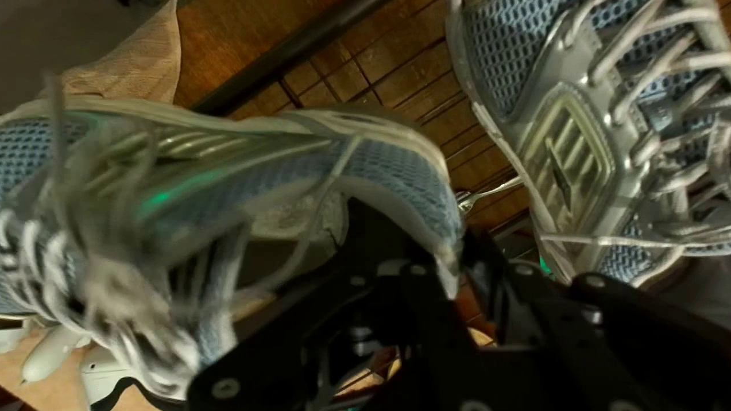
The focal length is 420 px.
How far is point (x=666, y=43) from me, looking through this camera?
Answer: 15.2 centimetres
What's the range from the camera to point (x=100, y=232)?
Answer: 13.8 centimetres
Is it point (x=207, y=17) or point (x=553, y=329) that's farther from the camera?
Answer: point (x=207, y=17)
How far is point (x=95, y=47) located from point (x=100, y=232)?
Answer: 50.2 centimetres
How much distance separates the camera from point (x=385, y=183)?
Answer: 15.1 centimetres
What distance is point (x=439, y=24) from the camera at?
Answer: 50.6 centimetres
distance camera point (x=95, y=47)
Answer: 52.4 centimetres
